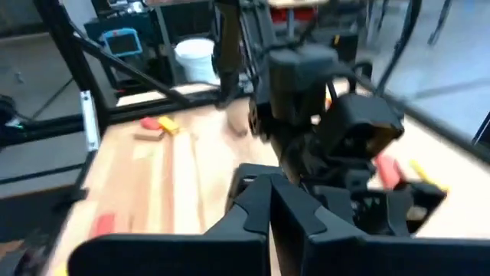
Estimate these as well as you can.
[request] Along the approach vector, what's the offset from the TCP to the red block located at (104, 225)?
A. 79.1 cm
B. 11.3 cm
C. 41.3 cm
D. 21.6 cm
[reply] D. 21.6 cm
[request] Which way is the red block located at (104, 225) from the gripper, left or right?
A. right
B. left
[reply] B. left
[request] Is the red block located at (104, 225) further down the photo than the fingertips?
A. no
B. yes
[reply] B. yes
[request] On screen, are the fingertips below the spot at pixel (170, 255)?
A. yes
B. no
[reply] B. no
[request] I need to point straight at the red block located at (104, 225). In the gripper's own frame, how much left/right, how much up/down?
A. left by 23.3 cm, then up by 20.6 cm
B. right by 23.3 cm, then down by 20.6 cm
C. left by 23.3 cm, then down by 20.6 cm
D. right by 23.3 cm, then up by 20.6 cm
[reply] C. left by 23.3 cm, then down by 20.6 cm
